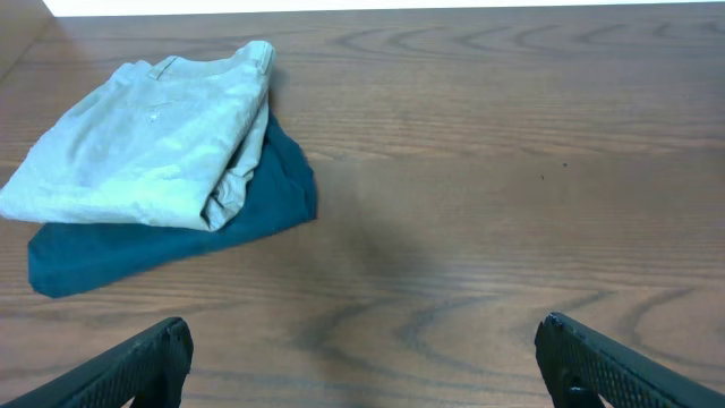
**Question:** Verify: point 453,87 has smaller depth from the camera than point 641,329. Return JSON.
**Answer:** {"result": false}

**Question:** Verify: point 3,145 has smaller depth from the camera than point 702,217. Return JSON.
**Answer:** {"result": false}

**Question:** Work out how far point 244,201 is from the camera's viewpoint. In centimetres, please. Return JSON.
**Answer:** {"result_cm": 37.2}

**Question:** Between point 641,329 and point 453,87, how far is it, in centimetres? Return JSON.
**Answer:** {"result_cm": 36.9}

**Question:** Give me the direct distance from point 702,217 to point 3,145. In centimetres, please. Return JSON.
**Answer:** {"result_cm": 87.1}

